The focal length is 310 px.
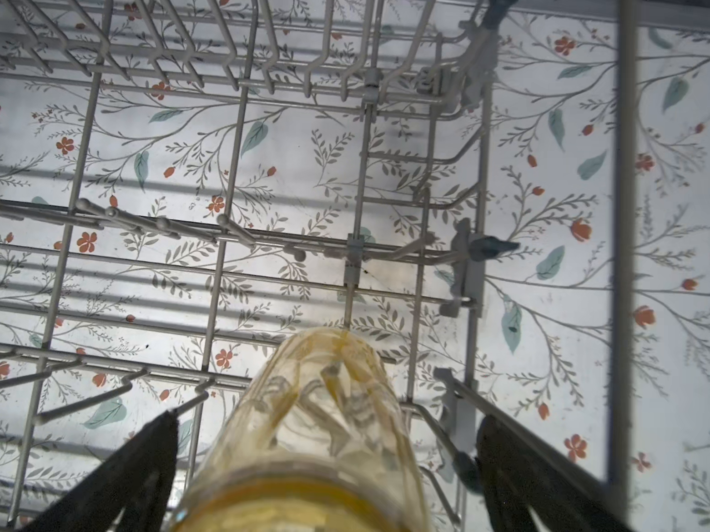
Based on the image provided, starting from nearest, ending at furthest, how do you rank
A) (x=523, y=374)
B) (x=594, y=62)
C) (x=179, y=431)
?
(x=179, y=431) < (x=523, y=374) < (x=594, y=62)

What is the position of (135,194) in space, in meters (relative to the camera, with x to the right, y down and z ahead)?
(-0.177, -0.054, 0.230)

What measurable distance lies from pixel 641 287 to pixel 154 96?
1.339 ft

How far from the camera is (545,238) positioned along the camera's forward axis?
24.8 cm

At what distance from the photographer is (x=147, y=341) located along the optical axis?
22.0cm

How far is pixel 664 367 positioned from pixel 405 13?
1.065 ft

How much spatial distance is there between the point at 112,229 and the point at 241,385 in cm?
15.3

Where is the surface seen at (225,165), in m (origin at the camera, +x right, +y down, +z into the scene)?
(-0.105, -0.076, 0.236)

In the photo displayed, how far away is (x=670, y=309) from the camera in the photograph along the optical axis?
0.249 metres

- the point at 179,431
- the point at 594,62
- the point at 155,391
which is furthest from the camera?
the point at 594,62

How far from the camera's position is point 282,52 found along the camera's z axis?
24.5cm

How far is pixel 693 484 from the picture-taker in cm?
23.9

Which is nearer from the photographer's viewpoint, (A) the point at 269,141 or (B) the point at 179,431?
(B) the point at 179,431

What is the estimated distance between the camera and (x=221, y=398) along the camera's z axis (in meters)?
0.220

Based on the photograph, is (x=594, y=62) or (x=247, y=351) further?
(x=594, y=62)

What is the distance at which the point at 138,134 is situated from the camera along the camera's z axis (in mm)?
234

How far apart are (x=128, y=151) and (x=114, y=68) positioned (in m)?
0.065

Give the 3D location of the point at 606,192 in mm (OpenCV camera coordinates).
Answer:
(195, -54, 255)

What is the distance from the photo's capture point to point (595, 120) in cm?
25.9

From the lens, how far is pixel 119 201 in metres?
0.228

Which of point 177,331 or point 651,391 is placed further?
point 651,391

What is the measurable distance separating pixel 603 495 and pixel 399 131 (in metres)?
0.228
